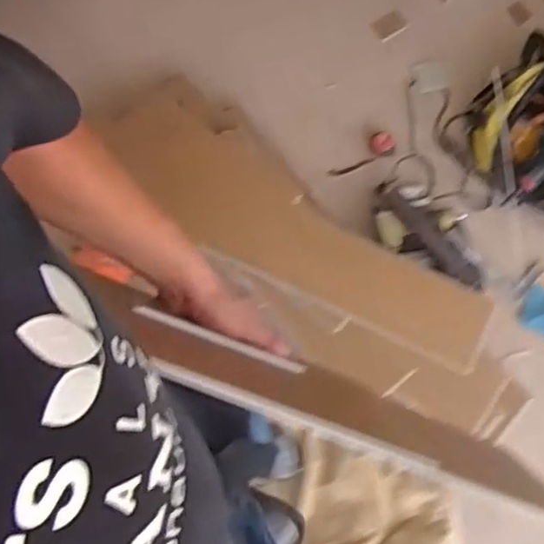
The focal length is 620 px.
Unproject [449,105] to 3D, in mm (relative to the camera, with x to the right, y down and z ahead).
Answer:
(510, -479, 1664)

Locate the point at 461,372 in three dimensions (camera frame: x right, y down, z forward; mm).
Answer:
(460, 239, 1458)

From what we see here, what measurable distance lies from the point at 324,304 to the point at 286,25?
0.893m

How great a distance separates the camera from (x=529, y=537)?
146.9 centimetres

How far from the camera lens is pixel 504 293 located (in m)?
1.567

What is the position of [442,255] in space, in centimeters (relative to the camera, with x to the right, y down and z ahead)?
(44.7, -4.3, 155.0)

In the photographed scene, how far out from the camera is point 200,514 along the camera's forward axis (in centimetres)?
41.0

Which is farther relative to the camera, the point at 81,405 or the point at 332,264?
the point at 332,264

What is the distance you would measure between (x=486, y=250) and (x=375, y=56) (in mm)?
673

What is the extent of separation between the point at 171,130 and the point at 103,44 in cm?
44.3

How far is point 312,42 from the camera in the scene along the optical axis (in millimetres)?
1817

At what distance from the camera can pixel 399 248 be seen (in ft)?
5.155

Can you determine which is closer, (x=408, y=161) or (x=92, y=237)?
(x=92, y=237)

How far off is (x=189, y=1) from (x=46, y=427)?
187.8cm

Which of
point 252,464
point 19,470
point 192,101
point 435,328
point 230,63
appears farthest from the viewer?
point 230,63

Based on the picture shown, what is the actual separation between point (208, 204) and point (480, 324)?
752mm

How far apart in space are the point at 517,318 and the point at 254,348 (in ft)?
3.669

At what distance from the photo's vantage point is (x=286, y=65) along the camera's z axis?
1812 mm

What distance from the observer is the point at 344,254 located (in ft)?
5.125

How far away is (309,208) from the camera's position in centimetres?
158.2

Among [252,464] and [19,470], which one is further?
[252,464]

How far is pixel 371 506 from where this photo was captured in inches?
58.39

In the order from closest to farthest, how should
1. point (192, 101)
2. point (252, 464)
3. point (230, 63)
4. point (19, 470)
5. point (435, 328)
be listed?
point (19, 470) → point (252, 464) → point (435, 328) → point (192, 101) → point (230, 63)
